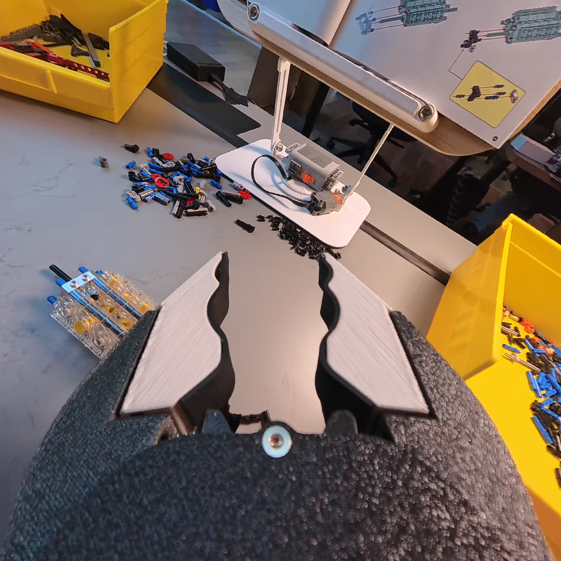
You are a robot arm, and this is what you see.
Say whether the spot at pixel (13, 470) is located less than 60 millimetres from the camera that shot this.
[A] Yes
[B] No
B
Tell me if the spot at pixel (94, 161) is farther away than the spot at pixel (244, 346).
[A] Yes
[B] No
A
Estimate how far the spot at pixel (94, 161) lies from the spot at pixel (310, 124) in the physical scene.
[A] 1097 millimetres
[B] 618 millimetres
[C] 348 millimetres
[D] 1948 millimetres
D
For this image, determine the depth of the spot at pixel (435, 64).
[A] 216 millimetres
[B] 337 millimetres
A
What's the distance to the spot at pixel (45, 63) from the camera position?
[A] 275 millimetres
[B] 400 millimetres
A
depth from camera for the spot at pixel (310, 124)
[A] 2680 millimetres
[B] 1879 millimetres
B
